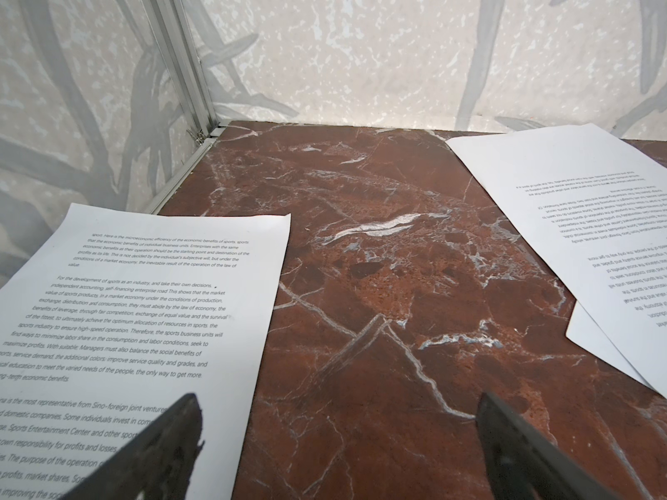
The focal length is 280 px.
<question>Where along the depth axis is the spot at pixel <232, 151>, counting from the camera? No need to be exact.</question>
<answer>Approximately 36cm.</answer>
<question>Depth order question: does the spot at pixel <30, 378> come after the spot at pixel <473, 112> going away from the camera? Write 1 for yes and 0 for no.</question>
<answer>0</answer>
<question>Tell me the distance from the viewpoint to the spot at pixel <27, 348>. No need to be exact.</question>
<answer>Approximately 19cm.</answer>
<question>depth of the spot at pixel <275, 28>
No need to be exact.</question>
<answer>Approximately 36cm.</answer>
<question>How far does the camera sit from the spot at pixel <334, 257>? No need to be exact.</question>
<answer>Approximately 24cm.</answer>
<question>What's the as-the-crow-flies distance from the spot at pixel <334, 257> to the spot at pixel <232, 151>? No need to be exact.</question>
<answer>Approximately 21cm.</answer>
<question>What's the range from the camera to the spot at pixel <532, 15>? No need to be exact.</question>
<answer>Approximately 32cm.</answer>
